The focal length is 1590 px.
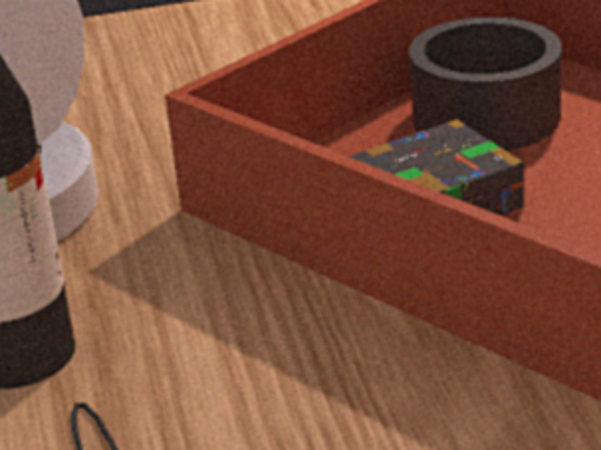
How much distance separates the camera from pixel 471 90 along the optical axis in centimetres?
94.1

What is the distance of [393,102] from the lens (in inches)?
40.52

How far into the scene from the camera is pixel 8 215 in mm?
750

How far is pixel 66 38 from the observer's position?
90.2 cm
